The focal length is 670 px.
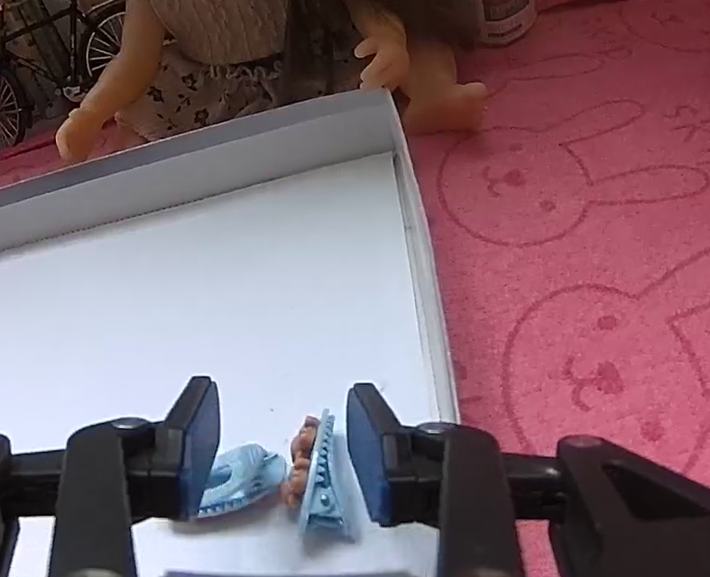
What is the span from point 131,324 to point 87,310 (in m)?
0.028

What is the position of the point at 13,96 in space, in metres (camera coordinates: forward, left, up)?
(0.395, 0.227, 0.126)

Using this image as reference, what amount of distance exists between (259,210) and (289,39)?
0.089 metres

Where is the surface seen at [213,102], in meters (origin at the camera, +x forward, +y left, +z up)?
(0.345, 0.075, 0.100)

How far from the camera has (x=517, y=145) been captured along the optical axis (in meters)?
0.279

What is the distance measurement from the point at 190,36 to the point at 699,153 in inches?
9.83

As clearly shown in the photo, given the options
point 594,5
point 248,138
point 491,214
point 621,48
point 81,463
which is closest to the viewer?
point 81,463

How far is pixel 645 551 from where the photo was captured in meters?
0.063

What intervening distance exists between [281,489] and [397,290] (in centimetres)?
8.3

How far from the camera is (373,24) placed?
281 mm

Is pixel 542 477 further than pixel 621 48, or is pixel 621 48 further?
pixel 621 48

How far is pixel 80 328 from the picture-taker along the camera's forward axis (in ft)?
0.846

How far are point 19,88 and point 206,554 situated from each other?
0.347m

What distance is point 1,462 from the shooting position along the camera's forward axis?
7.8 cm

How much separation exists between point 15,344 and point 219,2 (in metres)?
0.188

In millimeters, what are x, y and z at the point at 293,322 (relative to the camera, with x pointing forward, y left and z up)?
(234, 21, -12)

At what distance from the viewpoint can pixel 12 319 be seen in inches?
10.79

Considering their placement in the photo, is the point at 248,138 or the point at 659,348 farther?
the point at 248,138

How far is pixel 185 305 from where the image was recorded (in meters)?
0.252

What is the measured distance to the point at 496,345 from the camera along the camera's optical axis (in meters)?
0.210

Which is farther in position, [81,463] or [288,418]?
[288,418]

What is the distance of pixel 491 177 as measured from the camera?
26.8 cm

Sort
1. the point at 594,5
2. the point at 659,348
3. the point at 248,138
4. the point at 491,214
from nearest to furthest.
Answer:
the point at 659,348, the point at 491,214, the point at 248,138, the point at 594,5
